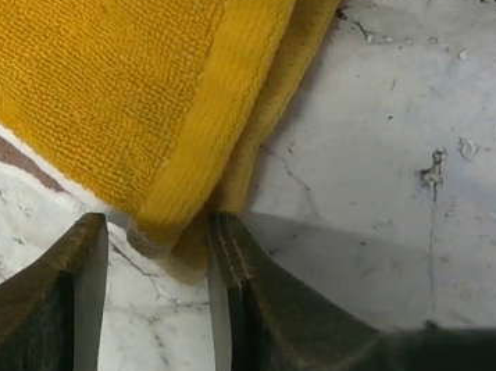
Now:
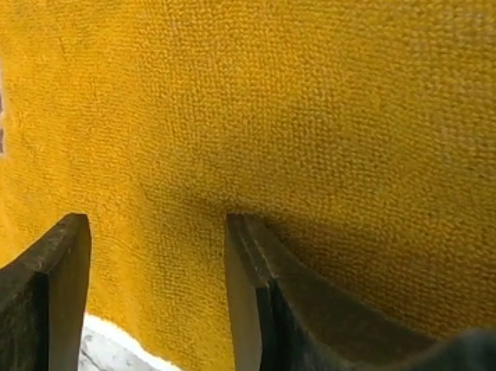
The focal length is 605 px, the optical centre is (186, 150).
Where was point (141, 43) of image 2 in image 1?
out of view
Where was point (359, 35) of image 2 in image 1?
out of view
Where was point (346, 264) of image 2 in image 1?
moved
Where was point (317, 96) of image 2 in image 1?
out of view
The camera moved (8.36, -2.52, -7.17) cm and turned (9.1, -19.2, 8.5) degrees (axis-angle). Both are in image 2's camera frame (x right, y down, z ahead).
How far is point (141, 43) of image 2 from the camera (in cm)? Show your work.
Match in image 1: out of view, so can't triangulate
Depth by eye ≈ 15.2 cm
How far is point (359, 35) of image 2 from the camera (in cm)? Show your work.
Match in image 1: out of view, so can't triangulate
Depth by eye ≈ 10.9 cm
